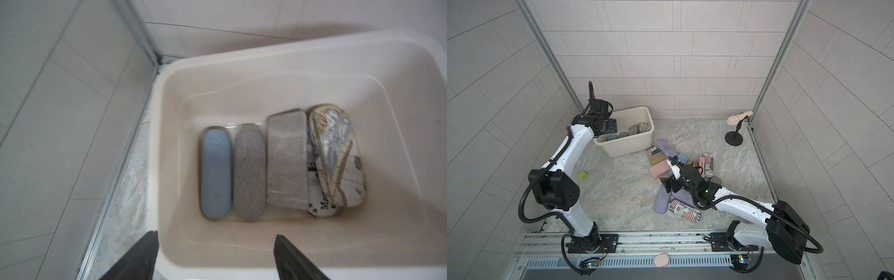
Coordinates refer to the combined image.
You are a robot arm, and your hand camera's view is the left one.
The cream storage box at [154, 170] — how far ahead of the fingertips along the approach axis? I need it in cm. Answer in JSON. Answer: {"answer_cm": 8.0}
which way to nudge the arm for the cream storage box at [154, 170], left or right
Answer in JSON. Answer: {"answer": "left"}
